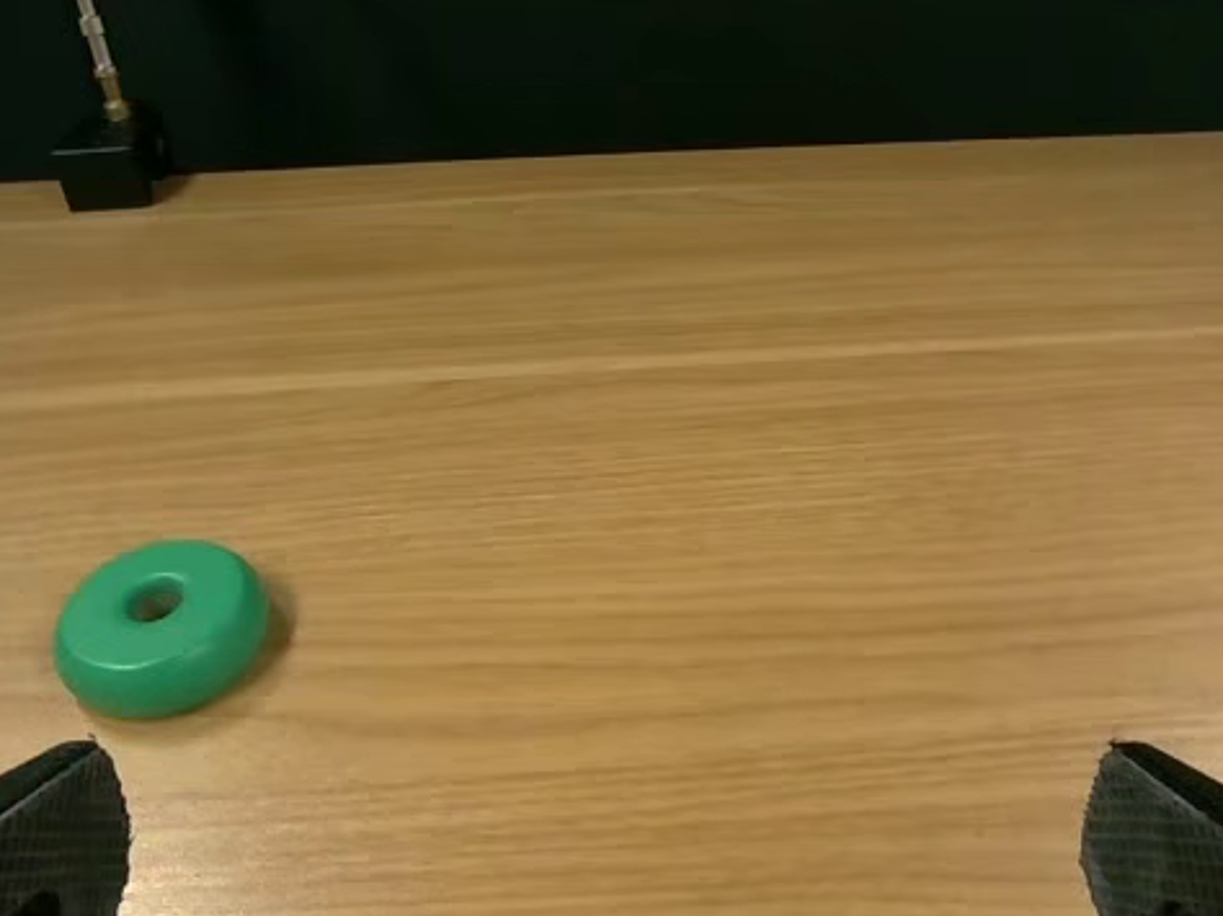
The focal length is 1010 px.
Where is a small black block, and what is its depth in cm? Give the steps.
Location: (109, 163)
Opposite edges: (58, 173), (166, 148)
Apparent size = √((166 − 58)² + (173 − 148)²) = 111 px
Physical size ≈ 6.4 cm
Depth = focal length × physical size / apparent size = 1010 × 6.4 / 111 = 58.2 cm
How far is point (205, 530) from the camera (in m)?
0.340
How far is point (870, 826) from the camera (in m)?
0.248
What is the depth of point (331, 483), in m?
0.360
